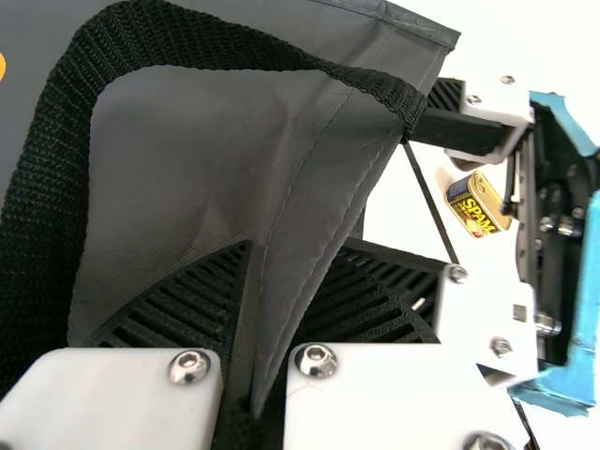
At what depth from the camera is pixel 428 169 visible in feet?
1.828

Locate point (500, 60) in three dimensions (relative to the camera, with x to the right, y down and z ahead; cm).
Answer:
(38.6, -30.7, 69.9)

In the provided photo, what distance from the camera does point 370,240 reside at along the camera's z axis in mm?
450

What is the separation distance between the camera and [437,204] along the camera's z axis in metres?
0.539

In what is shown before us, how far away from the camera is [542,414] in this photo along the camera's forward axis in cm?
52.1

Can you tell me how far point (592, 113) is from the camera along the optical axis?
592mm

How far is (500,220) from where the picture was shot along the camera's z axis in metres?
0.538

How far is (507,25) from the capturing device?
2.012ft

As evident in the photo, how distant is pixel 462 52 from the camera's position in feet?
2.097

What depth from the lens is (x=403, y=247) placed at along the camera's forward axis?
47.5cm
